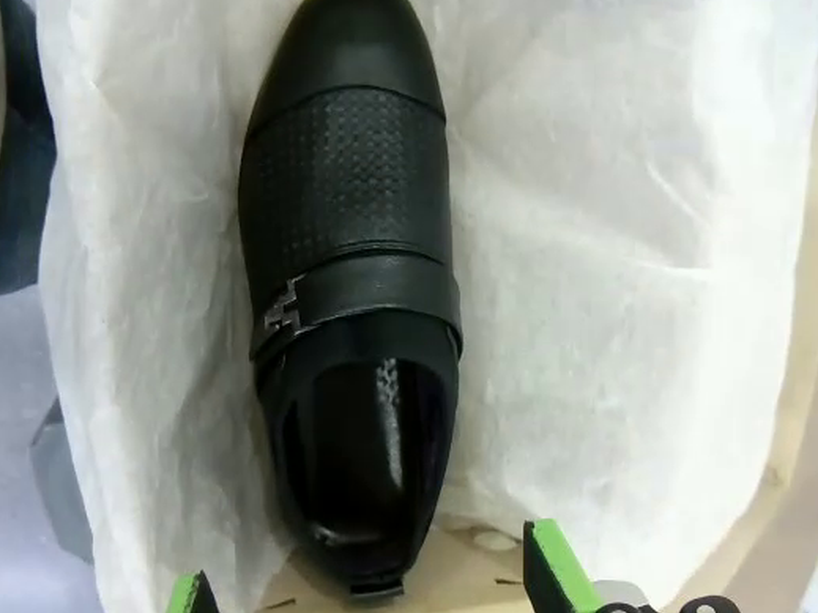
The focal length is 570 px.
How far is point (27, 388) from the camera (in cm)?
118.4
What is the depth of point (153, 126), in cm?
16.5
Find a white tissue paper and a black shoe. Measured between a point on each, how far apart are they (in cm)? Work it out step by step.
White tissue paper: at (629, 126), depth ≈ 17.3 cm
Black shoe: at (345, 161), depth ≈ 19.6 cm
Gap across the image ≈ 10.3 cm
Depth gap = 19.6 - 17.3 = 2.3 cm
Distance = sqrt(gap across the image^2 + depth gap^2) = sqrt(10.3^2 + 2.3^2) = 10.6 cm
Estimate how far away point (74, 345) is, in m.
0.172
